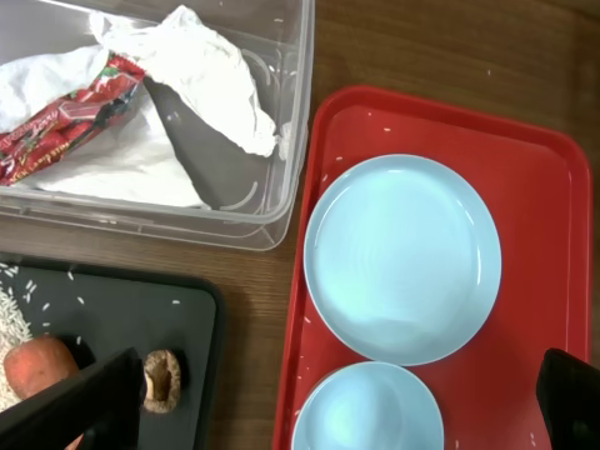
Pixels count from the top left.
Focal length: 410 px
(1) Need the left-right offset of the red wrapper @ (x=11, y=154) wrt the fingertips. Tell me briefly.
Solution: 22.9 centimetres left to line up with the red wrapper.
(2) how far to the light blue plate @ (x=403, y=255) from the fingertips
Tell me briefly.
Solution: approx 28.3 centimetres
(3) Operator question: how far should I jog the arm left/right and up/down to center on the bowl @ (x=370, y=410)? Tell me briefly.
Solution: Approximately 2.2 centimetres right and 21.8 centimetres down.
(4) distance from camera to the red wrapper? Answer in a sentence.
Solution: Its depth is about 27.6 centimetres.
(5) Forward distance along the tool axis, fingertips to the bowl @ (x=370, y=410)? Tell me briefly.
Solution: Around 16.8 centimetres to go.
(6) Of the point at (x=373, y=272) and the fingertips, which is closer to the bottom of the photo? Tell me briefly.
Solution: The fingertips are nearer the bottom of the photo than the point at (x=373, y=272).
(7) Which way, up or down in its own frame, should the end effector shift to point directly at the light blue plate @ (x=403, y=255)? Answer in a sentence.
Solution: In the end effector's frame, the vertical direction toward the light blue plate @ (x=403, y=255) is down.
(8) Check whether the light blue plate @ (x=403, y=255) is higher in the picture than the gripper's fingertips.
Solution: Yes.
